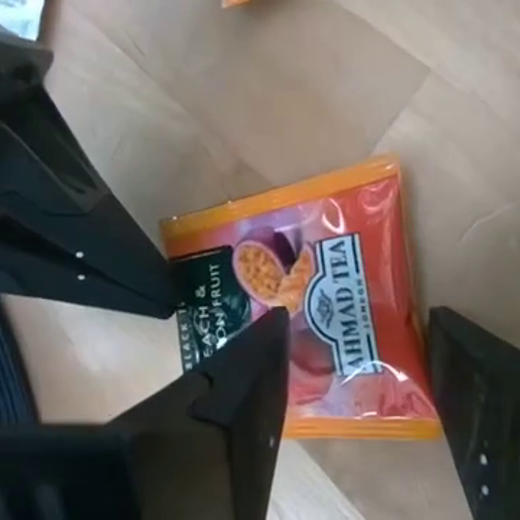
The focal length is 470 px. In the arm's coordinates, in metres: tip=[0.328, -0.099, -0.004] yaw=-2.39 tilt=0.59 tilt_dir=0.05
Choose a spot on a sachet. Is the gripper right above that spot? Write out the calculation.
Sachet: pixel (306, 311)
Spot straight below the gripper: (365, 335)
Gap right in the image ≈ -0.015 m
Gap up in the image ≈ 0.004 m
Image right, in the arm's axes = (cos(yaw), sin(yaw)) = (cos(-2.39), sin(-2.39)) = (-0.731, -0.683)
Image up, in the arm's axes = (-sin(yaw), cos(yaw)) = (0.683, -0.731)
Move = gap right * image right + gap up * image up = -0.015 * (-0.731, -0.683) + 0.004 * (0.683, -0.731) = (0.014, 0.007) m
Target = tip + move = (0.328, -0.099) + (0.014, 0.007) = (0.342, -0.092) m
Distance to move = sqrt(0.014^2 + 0.007^2) = 0.016 m
Lined up (within 0.02 m)? 0.016 < 0.02, so yes
